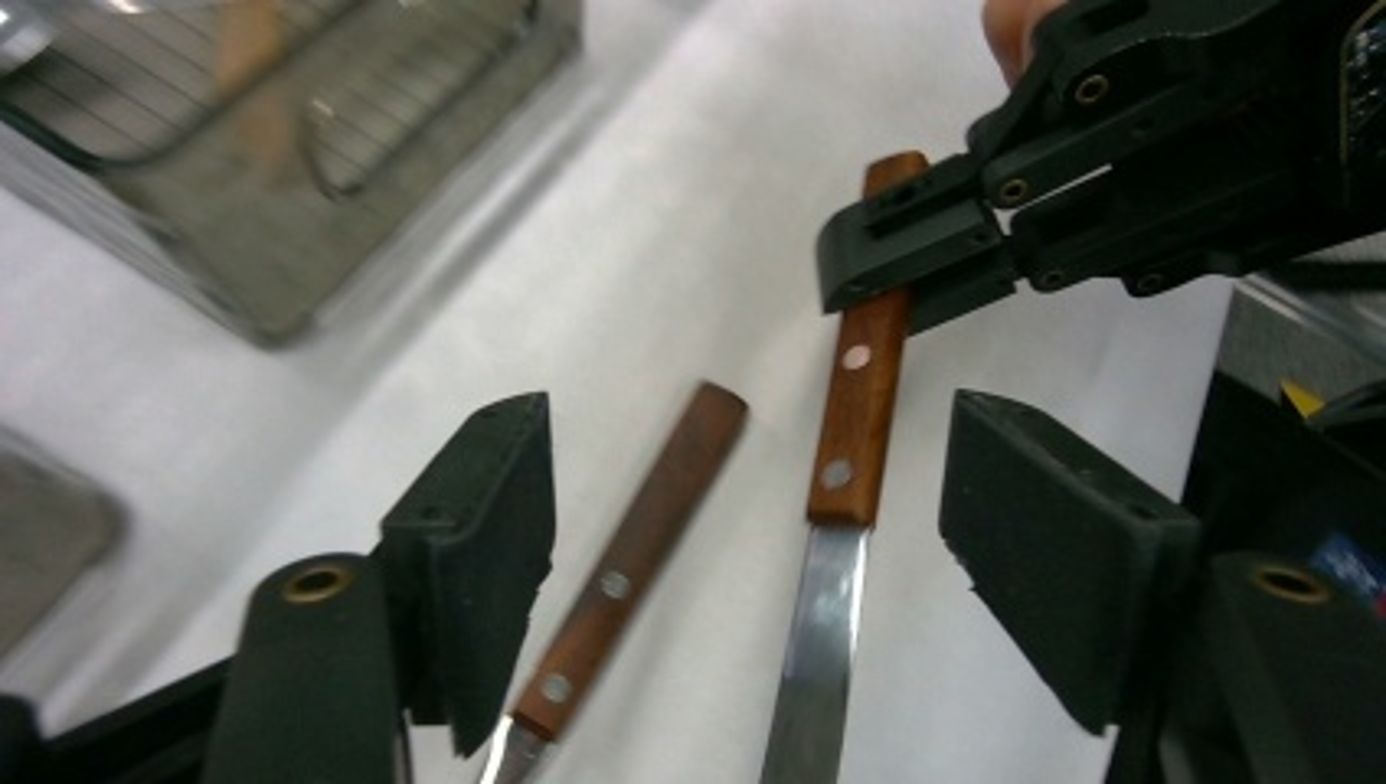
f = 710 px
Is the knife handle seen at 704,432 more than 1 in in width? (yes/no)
No.
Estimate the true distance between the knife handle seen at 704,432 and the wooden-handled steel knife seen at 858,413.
The real-world distance between the knife handle seen at 704,432 and the wooden-handled steel knife seen at 858,413 is approximately 2.0 in.
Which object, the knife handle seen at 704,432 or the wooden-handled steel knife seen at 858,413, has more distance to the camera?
Of the knife handle seen at 704,432 and the wooden-handled steel knife seen at 858,413, the more remote from the camera is the knife handle.
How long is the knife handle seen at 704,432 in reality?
The physical length of the knife handle seen at 704,432 comes to roughly 3.8 in.
